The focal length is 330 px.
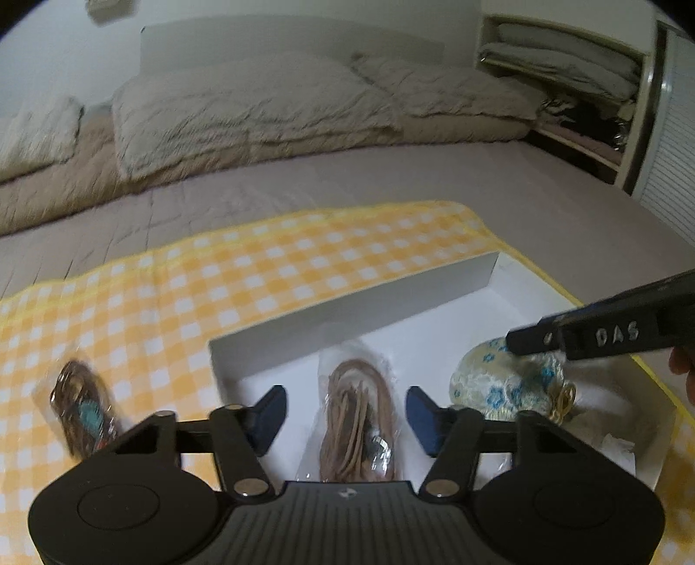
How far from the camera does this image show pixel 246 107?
1.911 feet

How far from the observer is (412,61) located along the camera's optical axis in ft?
3.238

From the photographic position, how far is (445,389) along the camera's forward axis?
0.248 meters

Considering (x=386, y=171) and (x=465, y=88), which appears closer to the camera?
(x=386, y=171)

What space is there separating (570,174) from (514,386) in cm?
107.2

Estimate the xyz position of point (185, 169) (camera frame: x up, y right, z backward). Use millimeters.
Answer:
(298, -328, -549)

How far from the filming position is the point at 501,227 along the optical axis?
48.8 cm

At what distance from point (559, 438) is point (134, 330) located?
1.086 ft

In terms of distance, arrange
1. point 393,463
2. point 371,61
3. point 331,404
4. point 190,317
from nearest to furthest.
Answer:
point 393,463, point 331,404, point 190,317, point 371,61

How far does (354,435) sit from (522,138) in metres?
1.406

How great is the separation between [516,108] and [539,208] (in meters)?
0.709

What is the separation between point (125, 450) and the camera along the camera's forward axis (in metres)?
0.068

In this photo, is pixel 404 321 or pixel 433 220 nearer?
pixel 404 321

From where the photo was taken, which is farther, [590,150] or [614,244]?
[590,150]

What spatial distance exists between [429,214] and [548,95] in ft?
4.263

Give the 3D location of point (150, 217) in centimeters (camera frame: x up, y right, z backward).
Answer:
(16.1, -31.7, -43.7)

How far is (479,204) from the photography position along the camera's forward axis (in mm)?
547

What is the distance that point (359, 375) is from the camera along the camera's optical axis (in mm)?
245

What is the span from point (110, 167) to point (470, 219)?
0.679 m

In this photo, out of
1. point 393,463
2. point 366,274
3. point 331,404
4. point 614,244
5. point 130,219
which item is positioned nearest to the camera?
point 393,463

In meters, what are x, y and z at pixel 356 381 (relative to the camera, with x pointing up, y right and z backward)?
(-0.048, 0.007, -0.239)

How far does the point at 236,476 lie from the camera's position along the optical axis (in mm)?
64

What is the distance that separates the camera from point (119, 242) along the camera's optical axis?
1.248 ft
